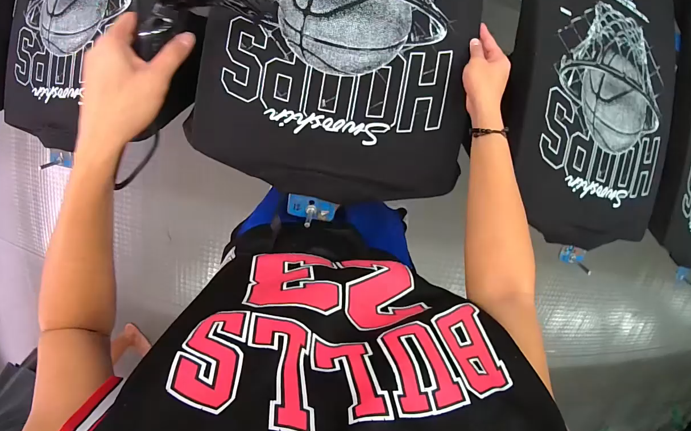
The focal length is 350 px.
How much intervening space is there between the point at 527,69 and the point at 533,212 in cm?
23.7

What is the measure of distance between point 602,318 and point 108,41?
2426 mm

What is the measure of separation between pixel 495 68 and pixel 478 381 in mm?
382

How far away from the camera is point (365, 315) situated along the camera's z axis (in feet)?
1.081

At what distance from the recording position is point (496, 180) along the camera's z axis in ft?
1.277

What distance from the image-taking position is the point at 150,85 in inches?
8.82

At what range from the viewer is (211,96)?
479mm

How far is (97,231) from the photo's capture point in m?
0.246

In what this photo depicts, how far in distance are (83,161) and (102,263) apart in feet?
0.331

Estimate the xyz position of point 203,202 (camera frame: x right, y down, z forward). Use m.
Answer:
(-0.655, -0.058, 1.526)

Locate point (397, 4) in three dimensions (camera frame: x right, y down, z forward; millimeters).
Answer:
(85, -299, 434)

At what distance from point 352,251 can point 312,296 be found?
225mm

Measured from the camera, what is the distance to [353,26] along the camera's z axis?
0.446 m

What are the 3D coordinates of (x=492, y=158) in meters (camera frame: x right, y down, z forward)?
(0.181, -0.067, 0.397)

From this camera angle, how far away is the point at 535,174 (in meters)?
0.520

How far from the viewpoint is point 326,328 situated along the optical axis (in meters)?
0.282

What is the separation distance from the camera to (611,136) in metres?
0.495

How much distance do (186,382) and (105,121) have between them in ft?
0.657
